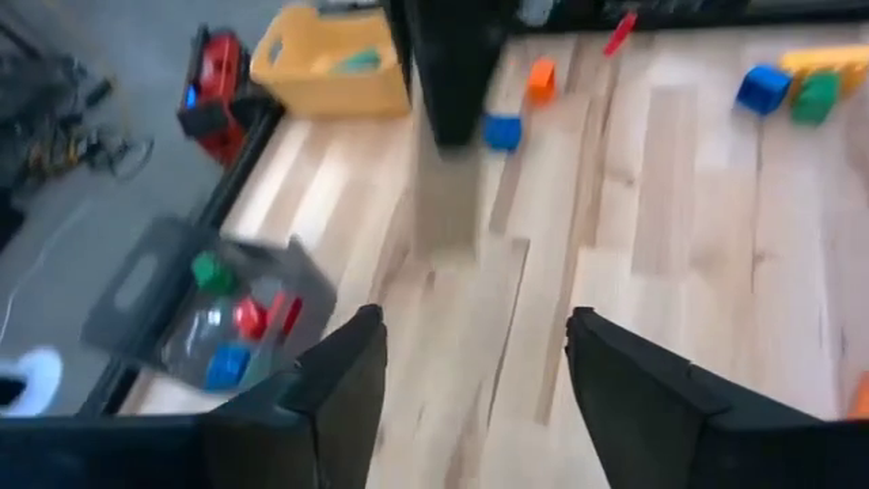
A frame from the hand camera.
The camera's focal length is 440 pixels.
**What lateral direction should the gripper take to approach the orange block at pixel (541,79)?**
Right.

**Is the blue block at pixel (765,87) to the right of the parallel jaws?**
Yes.

